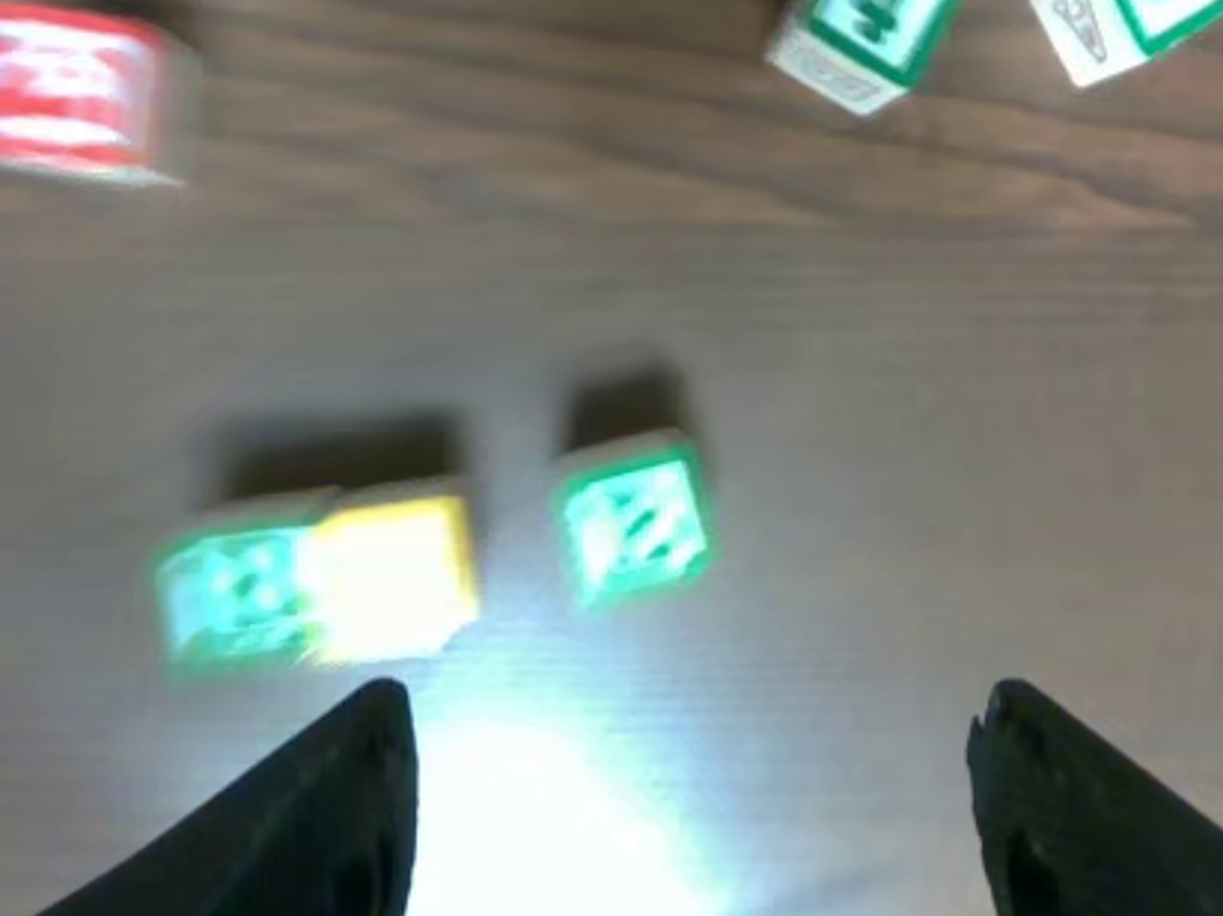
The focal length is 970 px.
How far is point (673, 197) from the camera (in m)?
0.24
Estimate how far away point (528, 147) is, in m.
0.24
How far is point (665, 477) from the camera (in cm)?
21.7
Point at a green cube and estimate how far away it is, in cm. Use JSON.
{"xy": [635, 518], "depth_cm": 21.7}
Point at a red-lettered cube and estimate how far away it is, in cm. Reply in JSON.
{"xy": [66, 78], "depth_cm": 19.2}
